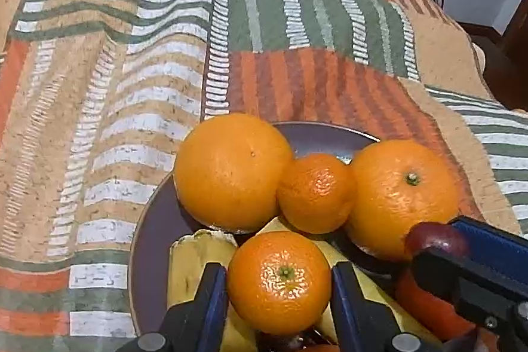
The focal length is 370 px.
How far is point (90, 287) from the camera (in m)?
0.16
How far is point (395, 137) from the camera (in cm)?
26.8
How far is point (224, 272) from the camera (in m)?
0.11
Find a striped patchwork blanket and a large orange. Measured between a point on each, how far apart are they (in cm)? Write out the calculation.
Striped patchwork blanket: at (125, 70), depth ≈ 26.2 cm
Large orange: at (407, 186), depth ≈ 17.4 cm
Gap in the image plane ≈ 20.5 cm
Depth gap = 26.2 - 17.4 = 8.8 cm
Distance = sqrt(gap in the image plane^2 + depth gap^2) = sqrt(20.5^2 + 8.8^2) = 22.3 cm
